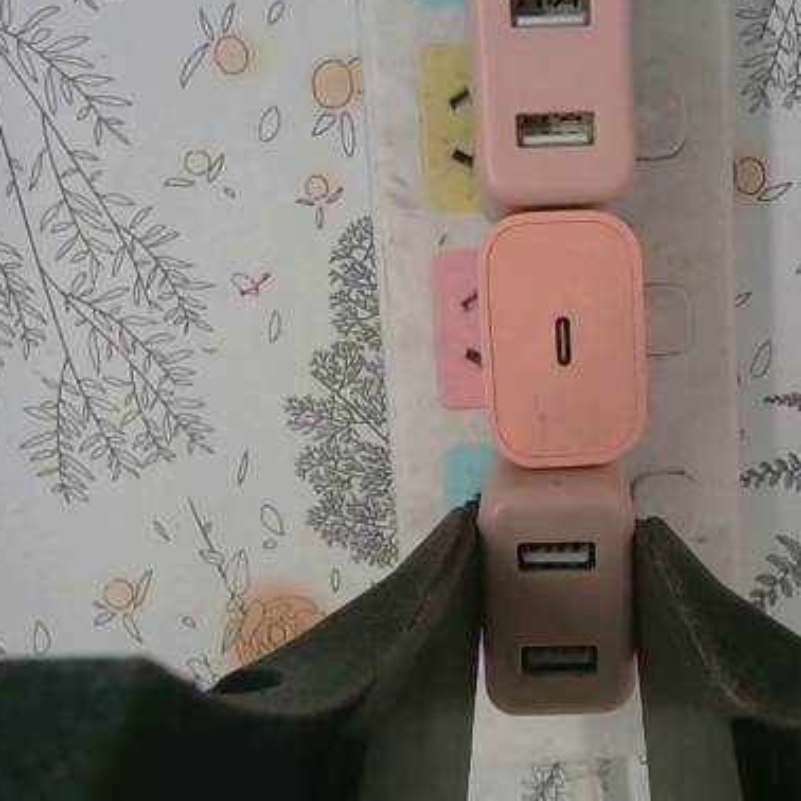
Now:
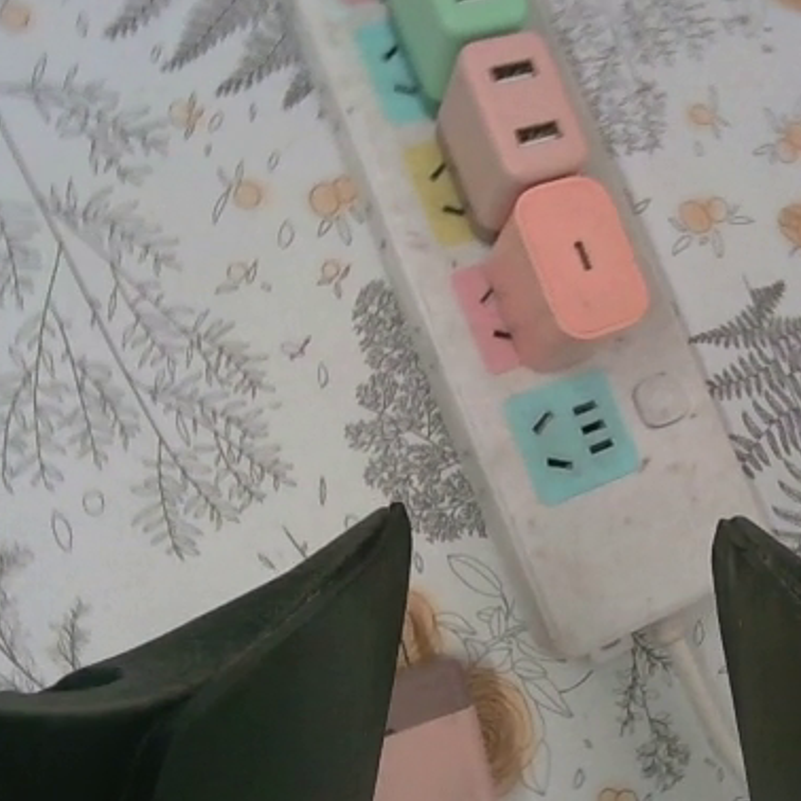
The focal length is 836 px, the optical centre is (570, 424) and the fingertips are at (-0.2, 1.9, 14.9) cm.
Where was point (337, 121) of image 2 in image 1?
out of view
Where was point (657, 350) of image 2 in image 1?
[683, 445]
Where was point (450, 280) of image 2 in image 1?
[429, 263]
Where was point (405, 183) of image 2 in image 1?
[411, 101]
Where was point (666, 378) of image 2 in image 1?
[686, 478]
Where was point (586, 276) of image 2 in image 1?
[556, 373]
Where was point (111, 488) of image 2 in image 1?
[2, 400]
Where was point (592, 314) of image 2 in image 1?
[545, 433]
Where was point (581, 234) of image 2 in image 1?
[572, 306]
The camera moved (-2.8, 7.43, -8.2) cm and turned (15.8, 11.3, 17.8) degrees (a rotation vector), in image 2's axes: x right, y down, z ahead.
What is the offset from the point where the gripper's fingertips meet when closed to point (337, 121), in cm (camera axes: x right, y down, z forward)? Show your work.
Match in image 1: out of view, so can't triangulate
Estimated depth ≈ 25.7 cm
Right of the camera = (x - centre x) · depth / focal length = (337 - 570) · 25.7 / 836 = -7.2 cm
Down from the camera = (y - centre y) · depth / focal length = (121 - 424) · 25.7 / 836 = -9.3 cm
Offset = (right, down, depth) - fingertips = (-7.2, -9.3, 25.7) - (-0.2, 1.9, 14.9) = (-7.0, -11.2, 10.8) cm
Between the fingers? no
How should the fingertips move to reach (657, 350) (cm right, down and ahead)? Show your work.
Match in image 1: (683, 445)
Lens distortion: small
With the camera's turn undone = (683, 445) rotated by (-15.8, -11.3, -17.8) degrees = (558, 668)
Disparity in y = 668 - 350 = 318 px
Pixels from centre = 668 - 424 = 244 px
Depth = (focal length · move down - pixels from centre · move ahead) / disparity = (836 · 7.43 - 244 · (-8.2)) / 318 = (6211.48 - (-2000.8)) / 318 = 8212.28 / 318 = 25.8 cm
Right of the camera = (x - centre x) · depth / focal length = (657 - 570) · 25.8 / 836 = 2.7 cm
Down from the camera = (y - centre y) · depth / focal length = (350 - 424) · 25.8 / 836 = -2.3 cm
Offset = (right, down, depth) - fingertips = (2.7, -2.3, 25.8) - (-0.2, 1.9, 14.9) = (2.9, -4.2, 10.9) cm
Between the fingers? no
